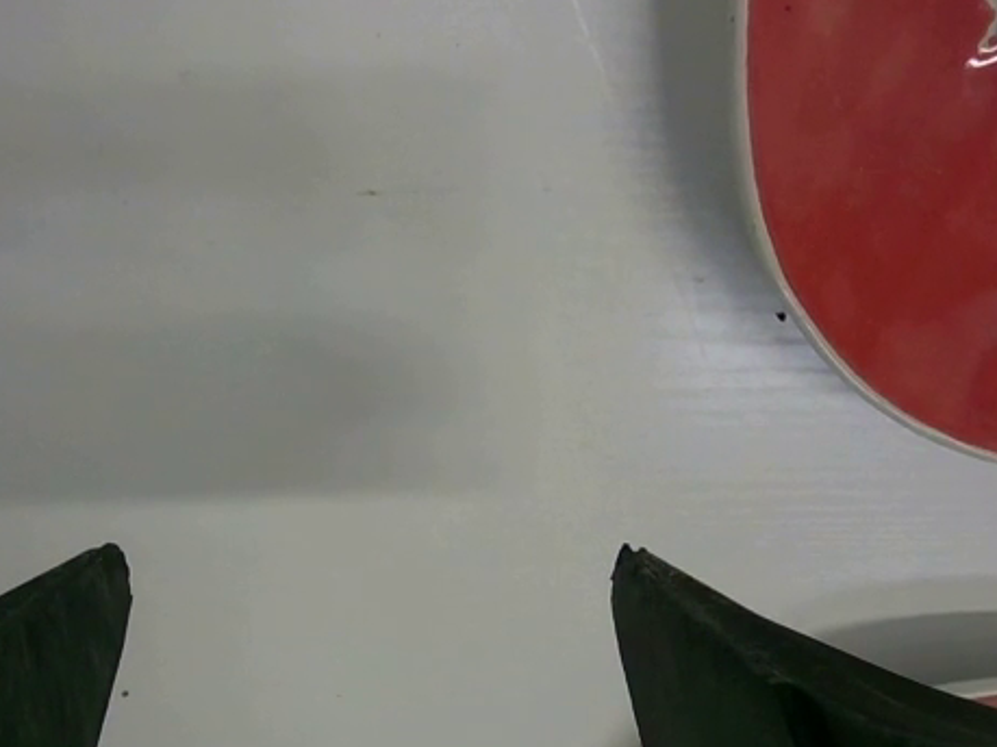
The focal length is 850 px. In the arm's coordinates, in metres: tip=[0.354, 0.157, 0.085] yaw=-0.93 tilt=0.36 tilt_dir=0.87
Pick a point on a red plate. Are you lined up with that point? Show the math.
Red plate: at (922, 70)
Where the gripper would land: (402, 391)
Offset right in the picture ≈ 0.098 m
Offset up in the picture ≈ 0.076 m
Picture right, in the arm's axes = (cos(yaw), sin(yaw)) = (cos(-0.93), sin(-0.93)) = (0.598, -0.802)
Picture up, in the arm's axes = (-sin(yaw), cos(yaw)) = (0.802, 0.598)
Move = offset right · picture right + offset up · picture up = 0.098 · (0.598, -0.802) + 0.076 · (0.802, 0.598) = (0.120, -0.033) m
Target = tip + move = (0.354, 0.157) + (0.120, -0.033) = (0.474, 0.124) m
Distance to move = √(0.120² + (-0.033)²) = 0.124 m
Lined up (within 0.02 m)? 0.124 ≥ 0.02, so no
